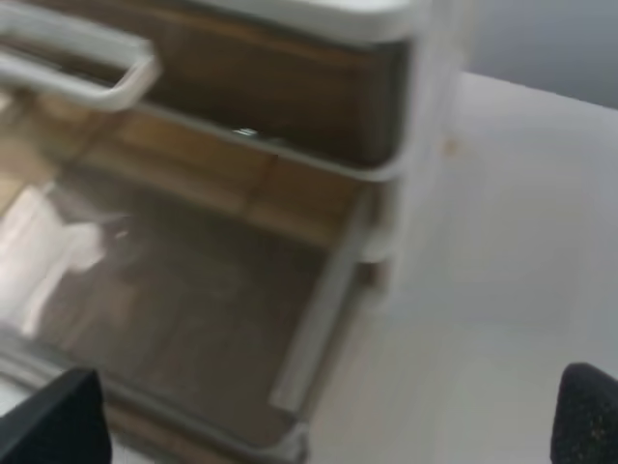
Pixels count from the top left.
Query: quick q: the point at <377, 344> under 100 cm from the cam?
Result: yes
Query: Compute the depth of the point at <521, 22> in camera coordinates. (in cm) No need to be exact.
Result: 61 cm or so.
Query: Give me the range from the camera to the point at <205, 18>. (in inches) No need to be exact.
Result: It's about 11 in away.
